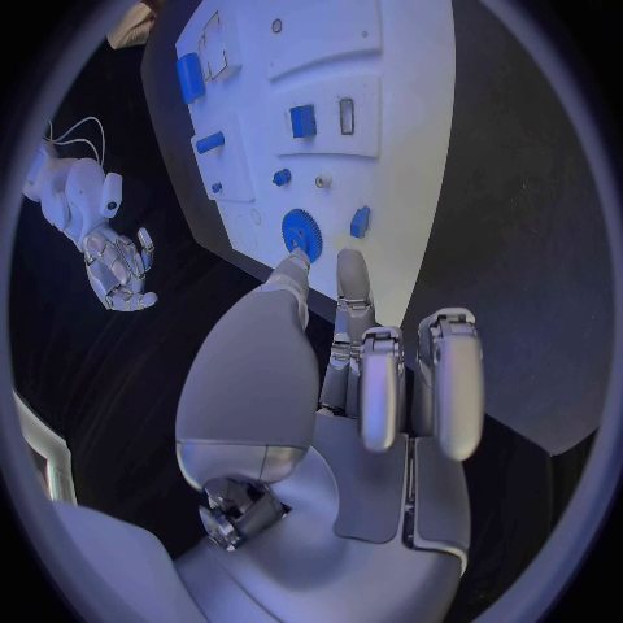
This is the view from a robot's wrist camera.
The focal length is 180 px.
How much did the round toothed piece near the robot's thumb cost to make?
The photo can't show what that piece cost to make.
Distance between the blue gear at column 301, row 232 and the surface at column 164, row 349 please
857 millimetres
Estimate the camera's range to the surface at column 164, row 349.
643 millimetres
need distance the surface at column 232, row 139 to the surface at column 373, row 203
192 millimetres
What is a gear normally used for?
A gear is normally used to pass turning motion from one part of a machine to another.
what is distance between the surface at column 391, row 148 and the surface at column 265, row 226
204 millimetres
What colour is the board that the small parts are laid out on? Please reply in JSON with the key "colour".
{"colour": "white"}
